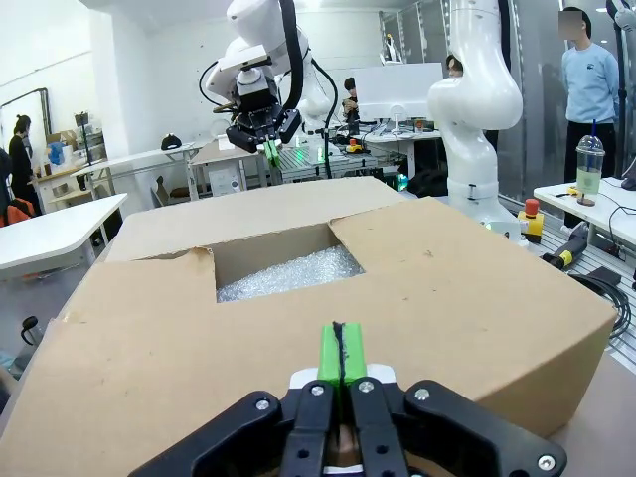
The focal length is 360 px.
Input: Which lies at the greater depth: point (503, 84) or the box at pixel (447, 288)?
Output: point (503, 84)
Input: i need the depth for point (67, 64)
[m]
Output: 3.854 m
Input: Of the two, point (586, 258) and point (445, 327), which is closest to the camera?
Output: point (445, 327)
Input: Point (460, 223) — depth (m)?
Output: 0.308 m
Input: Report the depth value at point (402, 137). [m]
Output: 2.179 m
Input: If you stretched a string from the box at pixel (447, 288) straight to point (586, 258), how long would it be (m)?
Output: 0.729 m
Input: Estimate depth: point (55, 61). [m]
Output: 3.762 m
